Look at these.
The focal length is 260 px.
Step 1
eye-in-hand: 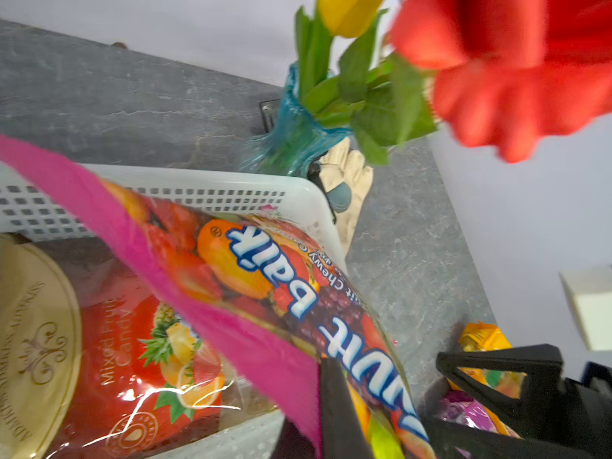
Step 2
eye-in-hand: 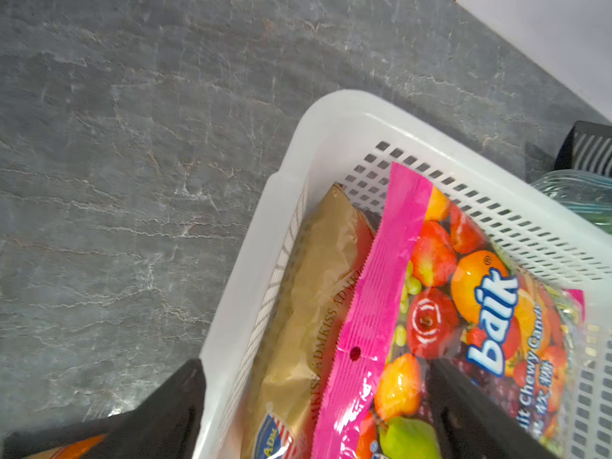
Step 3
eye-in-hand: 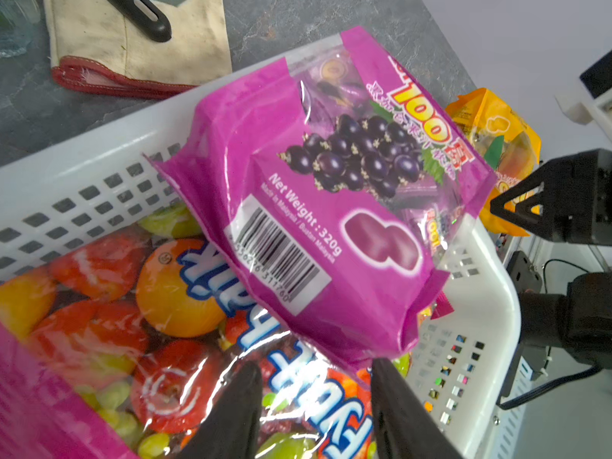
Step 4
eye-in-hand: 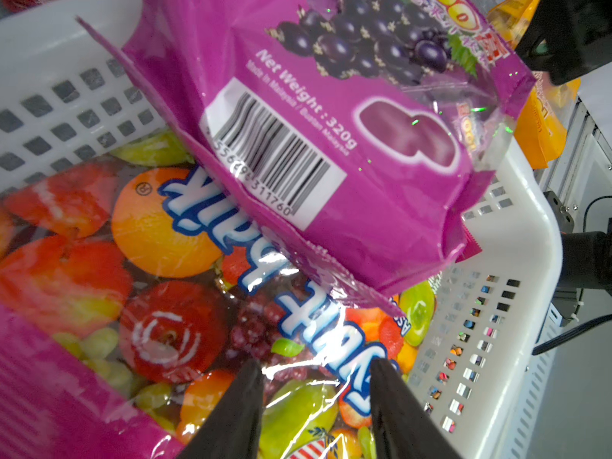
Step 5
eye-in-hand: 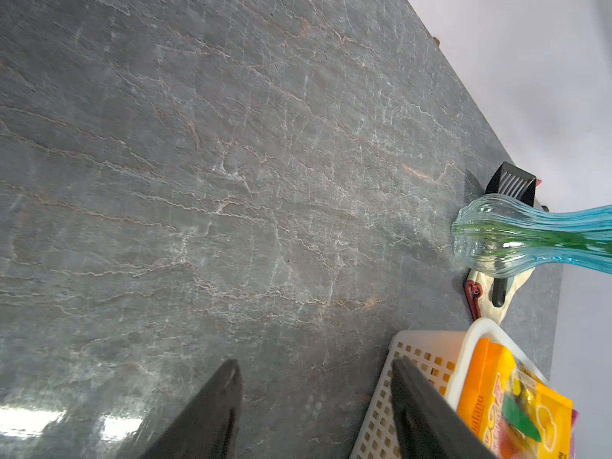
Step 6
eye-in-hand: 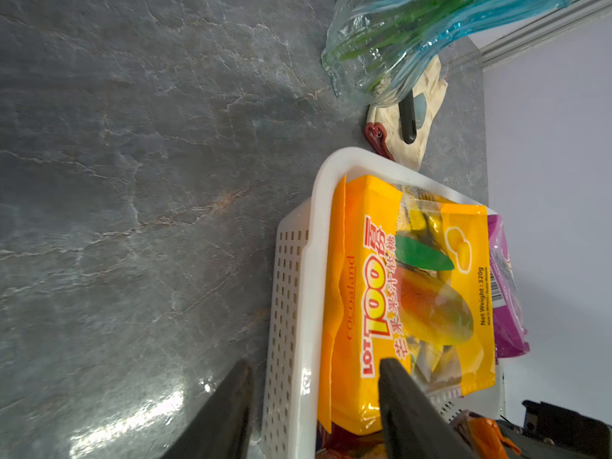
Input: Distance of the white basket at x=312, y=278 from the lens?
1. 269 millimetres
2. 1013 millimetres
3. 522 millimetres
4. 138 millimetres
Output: 4
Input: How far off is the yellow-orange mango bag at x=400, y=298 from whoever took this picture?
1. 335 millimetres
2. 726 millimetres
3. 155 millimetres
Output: 3
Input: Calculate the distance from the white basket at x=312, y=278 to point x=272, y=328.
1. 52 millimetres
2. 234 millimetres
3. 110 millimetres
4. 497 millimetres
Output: 3
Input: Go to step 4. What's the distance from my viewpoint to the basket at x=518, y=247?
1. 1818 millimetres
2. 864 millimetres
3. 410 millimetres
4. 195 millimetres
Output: 4
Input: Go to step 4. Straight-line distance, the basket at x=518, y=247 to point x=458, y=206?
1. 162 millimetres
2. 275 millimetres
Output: 1
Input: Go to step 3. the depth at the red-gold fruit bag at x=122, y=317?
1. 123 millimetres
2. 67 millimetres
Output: 1
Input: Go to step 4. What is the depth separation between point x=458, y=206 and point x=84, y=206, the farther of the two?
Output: 22 millimetres
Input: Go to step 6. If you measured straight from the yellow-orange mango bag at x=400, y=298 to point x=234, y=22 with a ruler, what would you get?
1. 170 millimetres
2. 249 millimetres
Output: 2
